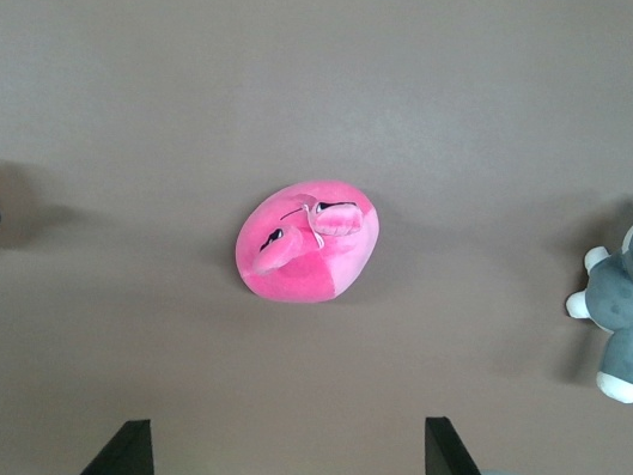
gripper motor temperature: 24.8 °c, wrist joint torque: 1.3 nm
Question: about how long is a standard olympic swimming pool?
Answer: an olympic swimming pool is 50 metres long.

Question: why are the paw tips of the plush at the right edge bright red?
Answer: they aren't red, they're white.

Question: depth of the pink toy @ [308, 239]
Measure in centimetres. Digits only.
Answer: 51.7

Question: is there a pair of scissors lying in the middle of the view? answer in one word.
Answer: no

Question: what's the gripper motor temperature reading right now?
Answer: the gripper motor temperature is 24.8 °c.

Question: Depth of the spot at pixel [473, 395] from the viewer in centimetres? Digits only.
Answer: 70.7

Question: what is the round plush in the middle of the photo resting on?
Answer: a plain grey-brown surface

Question: Taking depth into account, what's the distance between the spot at pixel [572, 288] and the pink toy @ [308, 239] in centimetres? Digits only.
Answer: 43.8

